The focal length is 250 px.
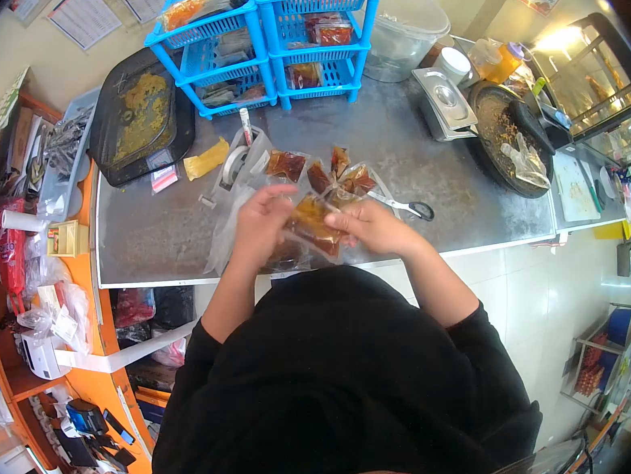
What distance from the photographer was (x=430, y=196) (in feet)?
1.844

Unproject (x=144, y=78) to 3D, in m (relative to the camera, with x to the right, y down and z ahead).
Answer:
(-0.556, -0.532, 0.550)

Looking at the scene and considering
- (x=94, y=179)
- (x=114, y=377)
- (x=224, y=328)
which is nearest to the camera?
(x=224, y=328)

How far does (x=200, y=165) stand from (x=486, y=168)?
78.1cm

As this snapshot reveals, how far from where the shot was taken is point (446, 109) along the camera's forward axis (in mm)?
487

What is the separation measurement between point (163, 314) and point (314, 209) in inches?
55.84

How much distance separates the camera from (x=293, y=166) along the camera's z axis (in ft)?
1.820

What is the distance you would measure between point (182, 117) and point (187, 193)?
0.226 m

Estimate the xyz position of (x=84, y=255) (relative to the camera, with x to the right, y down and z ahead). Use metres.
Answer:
(-0.753, 0.057, 0.548)

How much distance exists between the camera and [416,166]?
0.568m

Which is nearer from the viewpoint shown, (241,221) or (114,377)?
(241,221)

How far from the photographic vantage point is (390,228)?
31.5 centimetres

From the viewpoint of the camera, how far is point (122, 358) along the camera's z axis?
0.592 m

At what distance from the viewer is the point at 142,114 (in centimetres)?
57.6

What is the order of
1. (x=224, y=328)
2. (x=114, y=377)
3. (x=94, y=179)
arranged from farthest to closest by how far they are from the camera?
(x=94, y=179)
(x=114, y=377)
(x=224, y=328)

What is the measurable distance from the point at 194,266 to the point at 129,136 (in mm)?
474

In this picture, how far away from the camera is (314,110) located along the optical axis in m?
0.578

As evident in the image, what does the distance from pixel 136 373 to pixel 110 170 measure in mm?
1131

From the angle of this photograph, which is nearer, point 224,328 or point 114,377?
point 224,328

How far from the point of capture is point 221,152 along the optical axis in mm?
562

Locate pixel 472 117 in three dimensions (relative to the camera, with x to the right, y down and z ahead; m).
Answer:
(0.396, -0.300, 0.479)

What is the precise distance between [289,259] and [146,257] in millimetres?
391

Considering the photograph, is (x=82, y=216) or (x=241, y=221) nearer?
(x=241, y=221)
